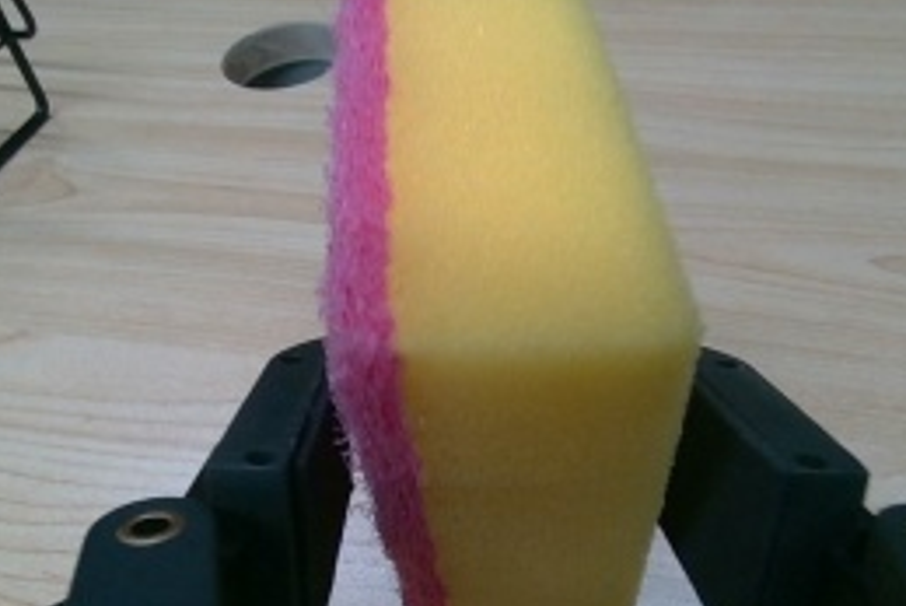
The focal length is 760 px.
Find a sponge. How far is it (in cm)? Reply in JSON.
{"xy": [508, 313], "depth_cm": 5.8}
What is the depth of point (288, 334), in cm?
20.8
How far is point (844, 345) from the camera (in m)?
0.19
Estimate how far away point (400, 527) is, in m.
0.08
